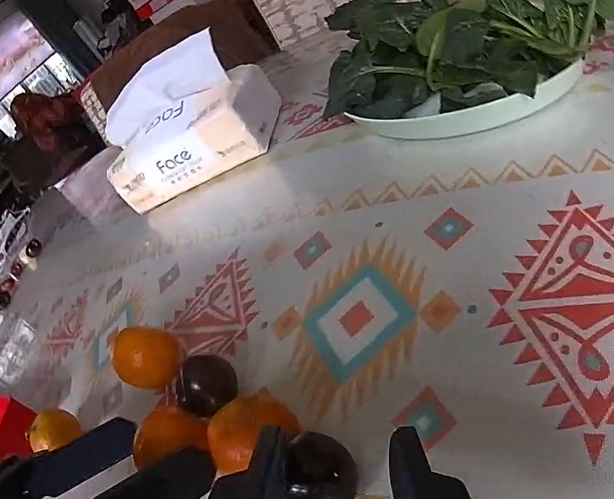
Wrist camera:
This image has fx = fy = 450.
What is the distance between the camera and the point at [243, 393]?
Options: 0.185 m | 0.365 m
-> 0.185 m
What is the distance between the camera and the point at [156, 172]?
Options: 0.218 m | 0.351 m
-> 0.351 m
What is the distance between the camera and the point at [109, 53]?
Options: 9.503 m | 2.642 m | 1.393 m | 5.011 m
-> 2.642 m
What is the distance between the camera and the point at [511, 156]?
Options: 0.200 m | 0.436 m | 2.083 m | 0.953 m
-> 0.200 m
